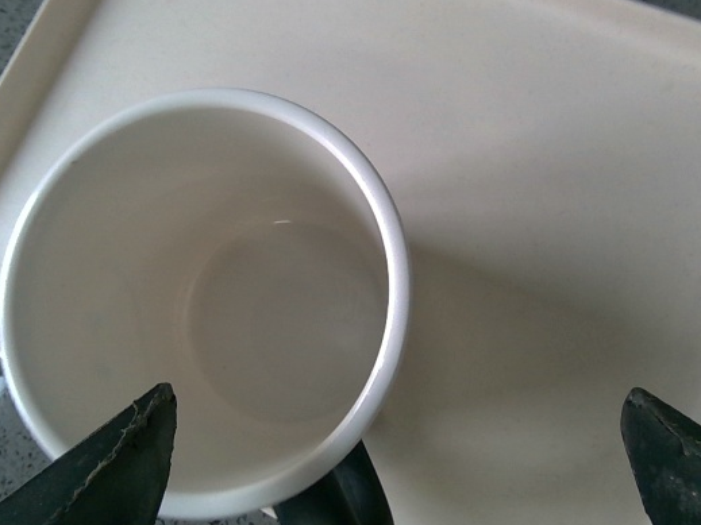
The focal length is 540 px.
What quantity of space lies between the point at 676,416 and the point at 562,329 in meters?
0.103

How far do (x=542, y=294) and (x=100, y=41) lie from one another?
0.710 feet

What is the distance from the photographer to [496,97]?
8.29 inches

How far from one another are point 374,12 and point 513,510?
19.9cm

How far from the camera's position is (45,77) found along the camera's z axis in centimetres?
23.8

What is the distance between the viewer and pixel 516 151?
20.5 cm

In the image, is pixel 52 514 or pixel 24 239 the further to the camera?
pixel 24 239

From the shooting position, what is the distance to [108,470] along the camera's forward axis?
2.94 inches

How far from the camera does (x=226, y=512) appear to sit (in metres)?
0.107

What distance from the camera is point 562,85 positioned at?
0.208 m

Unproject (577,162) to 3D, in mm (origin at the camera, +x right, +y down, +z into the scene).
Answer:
(85, -37, 201)

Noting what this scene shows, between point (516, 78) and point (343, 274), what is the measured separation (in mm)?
102

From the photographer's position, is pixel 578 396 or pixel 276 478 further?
pixel 578 396

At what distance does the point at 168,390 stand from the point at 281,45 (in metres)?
0.175

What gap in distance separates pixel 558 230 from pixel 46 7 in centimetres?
23.3

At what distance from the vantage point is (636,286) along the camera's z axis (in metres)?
0.188

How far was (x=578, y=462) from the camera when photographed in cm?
17.8

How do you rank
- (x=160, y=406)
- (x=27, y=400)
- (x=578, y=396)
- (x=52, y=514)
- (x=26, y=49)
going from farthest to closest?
(x=26, y=49) → (x=578, y=396) → (x=27, y=400) → (x=160, y=406) → (x=52, y=514)

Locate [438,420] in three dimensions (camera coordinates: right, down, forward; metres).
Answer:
(0.031, 0.056, 0.187)

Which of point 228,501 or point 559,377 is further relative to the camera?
point 559,377

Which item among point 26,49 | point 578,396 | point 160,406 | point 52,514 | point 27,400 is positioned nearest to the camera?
point 52,514

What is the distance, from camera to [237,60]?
229 millimetres

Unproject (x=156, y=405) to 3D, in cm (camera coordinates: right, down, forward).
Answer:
(-3.3, 2.4, 9.0)
